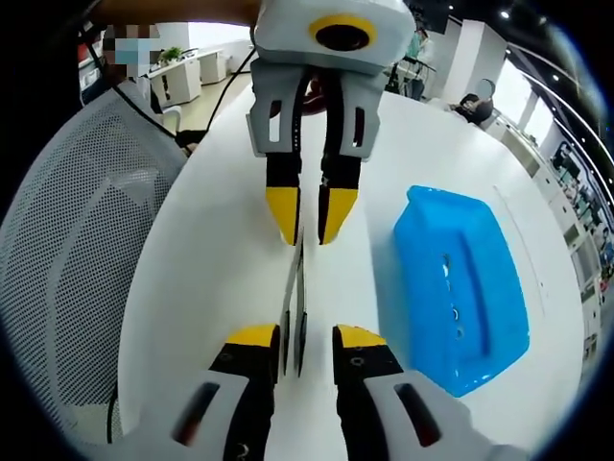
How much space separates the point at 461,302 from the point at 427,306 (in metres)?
0.07

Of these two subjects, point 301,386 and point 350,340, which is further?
point 301,386

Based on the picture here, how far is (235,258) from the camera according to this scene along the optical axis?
0.16 metres

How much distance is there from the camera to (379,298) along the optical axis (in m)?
0.15

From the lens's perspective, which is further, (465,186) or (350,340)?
(465,186)

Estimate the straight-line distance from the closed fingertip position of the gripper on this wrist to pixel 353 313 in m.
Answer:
0.04

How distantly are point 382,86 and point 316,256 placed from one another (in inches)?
5.53

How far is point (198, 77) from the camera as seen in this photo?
212.7 cm

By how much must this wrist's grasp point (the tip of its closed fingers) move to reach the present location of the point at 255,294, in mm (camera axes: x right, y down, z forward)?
(-45, -16, 21)

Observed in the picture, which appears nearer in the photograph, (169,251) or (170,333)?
(170,333)

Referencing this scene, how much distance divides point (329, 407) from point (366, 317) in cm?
7.6

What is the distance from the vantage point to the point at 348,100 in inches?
4.10

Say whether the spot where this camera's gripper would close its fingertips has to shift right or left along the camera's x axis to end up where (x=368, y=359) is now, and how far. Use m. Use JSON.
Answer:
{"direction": "right", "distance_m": 0.020}

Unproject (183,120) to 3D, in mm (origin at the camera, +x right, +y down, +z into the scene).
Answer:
(-1515, -1374, 1816)

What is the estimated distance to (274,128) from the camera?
11.2 centimetres

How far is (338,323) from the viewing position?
0.14 metres

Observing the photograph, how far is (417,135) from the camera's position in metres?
0.34

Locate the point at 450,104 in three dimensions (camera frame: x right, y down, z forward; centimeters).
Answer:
(152.1, -140.6, 144.8)

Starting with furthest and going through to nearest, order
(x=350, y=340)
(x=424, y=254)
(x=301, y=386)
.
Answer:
(x=424, y=254)
(x=301, y=386)
(x=350, y=340)

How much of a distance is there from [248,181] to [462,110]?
233.9 centimetres

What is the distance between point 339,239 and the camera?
18.2 centimetres

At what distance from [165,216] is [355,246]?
0.20 m

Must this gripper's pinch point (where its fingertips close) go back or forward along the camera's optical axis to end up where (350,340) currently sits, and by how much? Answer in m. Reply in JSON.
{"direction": "back", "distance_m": 0.039}

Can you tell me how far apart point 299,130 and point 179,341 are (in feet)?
0.57

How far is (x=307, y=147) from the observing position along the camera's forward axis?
0.26 meters

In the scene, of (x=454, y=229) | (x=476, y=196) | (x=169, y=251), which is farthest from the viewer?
(x=476, y=196)

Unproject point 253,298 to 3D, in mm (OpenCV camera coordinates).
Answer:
(-42, 48, 145)
